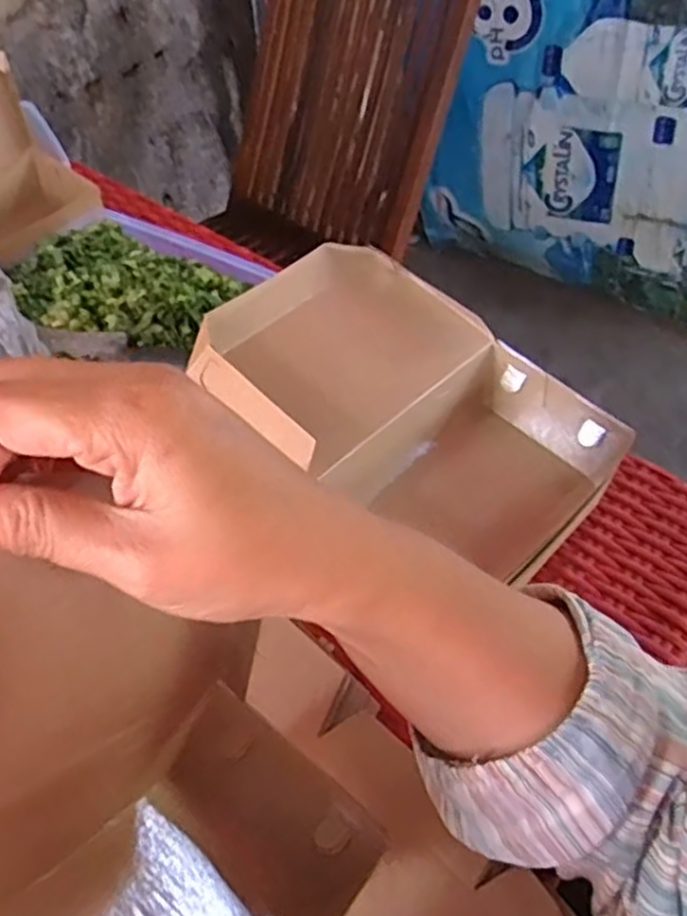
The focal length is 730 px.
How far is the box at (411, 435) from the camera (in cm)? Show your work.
Opposite edges: (239, 296), (581, 523)
Actual size ≈ 26.5 cm
Size in the image = √((581 - 239)² + (523 - 296)²) = 410 px
Distance = focal length · actual size / size in the image = 730 · 26.5 / 410 = 47.2 cm
